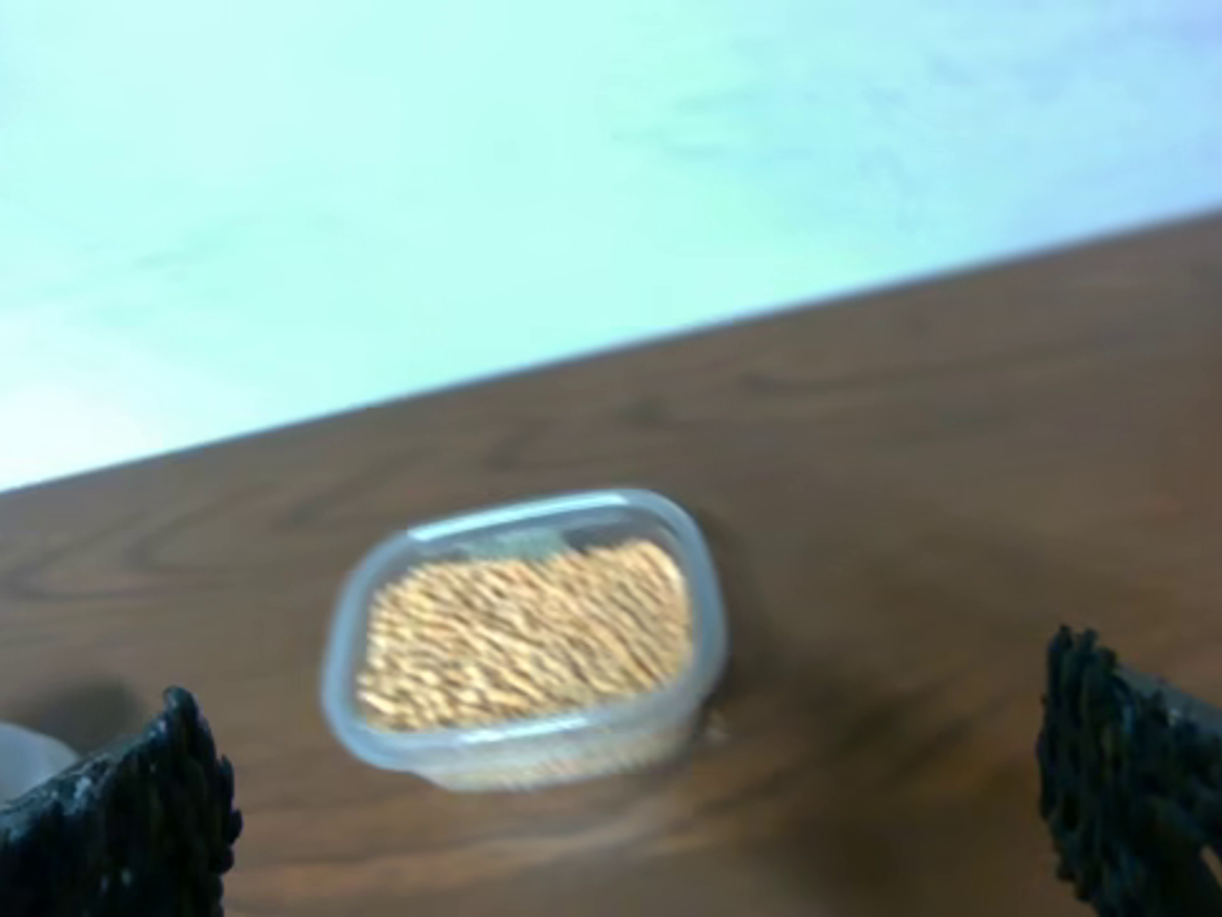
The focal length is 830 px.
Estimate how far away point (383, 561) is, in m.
0.376
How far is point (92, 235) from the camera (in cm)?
50.8
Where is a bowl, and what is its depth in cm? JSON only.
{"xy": [619, 737], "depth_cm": 30.2}
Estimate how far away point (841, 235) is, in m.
0.563
